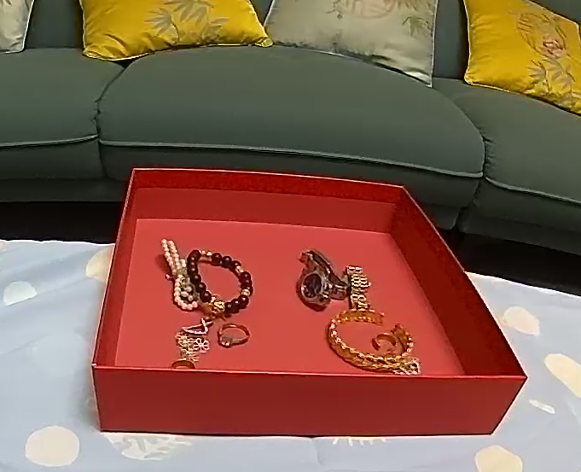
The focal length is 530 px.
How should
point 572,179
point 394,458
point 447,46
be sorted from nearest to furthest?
point 394,458 → point 572,179 → point 447,46

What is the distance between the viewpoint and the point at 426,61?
1.248 meters

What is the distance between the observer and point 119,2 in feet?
3.618

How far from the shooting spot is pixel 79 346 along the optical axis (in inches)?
12.04

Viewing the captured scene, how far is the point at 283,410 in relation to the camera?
261mm

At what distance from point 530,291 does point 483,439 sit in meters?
0.206

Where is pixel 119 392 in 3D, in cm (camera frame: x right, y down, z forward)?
(-8.2, 7.5, 23.9)

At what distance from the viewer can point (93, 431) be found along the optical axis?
253 mm

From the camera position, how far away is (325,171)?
924mm

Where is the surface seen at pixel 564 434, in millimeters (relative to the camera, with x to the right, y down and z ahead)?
(197, 117, 313)

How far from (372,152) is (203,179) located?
0.536m

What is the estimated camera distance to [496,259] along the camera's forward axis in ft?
3.950

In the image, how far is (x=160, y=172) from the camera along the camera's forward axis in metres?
0.434

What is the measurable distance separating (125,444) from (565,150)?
1.075 meters

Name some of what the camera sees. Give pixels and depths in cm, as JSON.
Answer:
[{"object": "sofa", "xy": [232, 120], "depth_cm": 88.8}, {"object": "red tray", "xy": [309, 406], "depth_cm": 26.2}]

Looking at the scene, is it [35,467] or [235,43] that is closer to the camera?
[35,467]

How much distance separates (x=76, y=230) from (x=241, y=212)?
790mm

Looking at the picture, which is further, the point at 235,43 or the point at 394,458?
the point at 235,43
